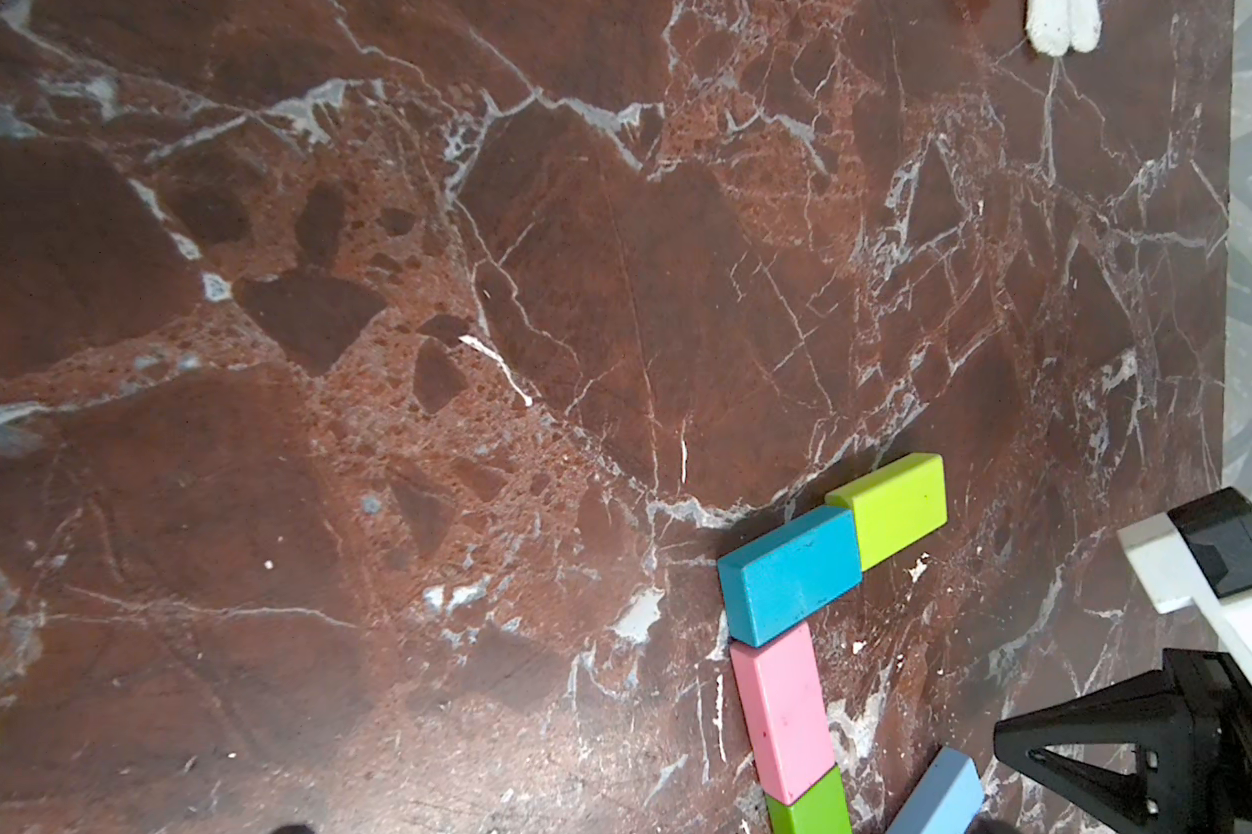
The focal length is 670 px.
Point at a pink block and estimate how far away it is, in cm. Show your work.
Location: (776, 673)
Opposite edges: (769, 643), (804, 793)
Size in pixels = √((804 − 769)² + (793 − 643)²) = 154 px
Actual size ≈ 6.0 cm
Depth = focal length × actual size ÷ size in pixels = 670 × 6.0 ÷ 154 = 26.1 cm
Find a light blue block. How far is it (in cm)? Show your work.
Location: (789, 573)
Opposite edges: (769, 532), (812, 613)
Size in pixels = √((812 − 769)² + (613 − 532)²) = 92 px
Actual size ≈ 3.5 cm
Depth = focal length × actual size ÷ size in pixels = 670 × 3.5 ÷ 92 = 25.5 cm
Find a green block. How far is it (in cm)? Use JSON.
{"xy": [809, 823], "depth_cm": 26.3}
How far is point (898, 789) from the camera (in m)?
0.322
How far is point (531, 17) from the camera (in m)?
0.193
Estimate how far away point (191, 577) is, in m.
0.157
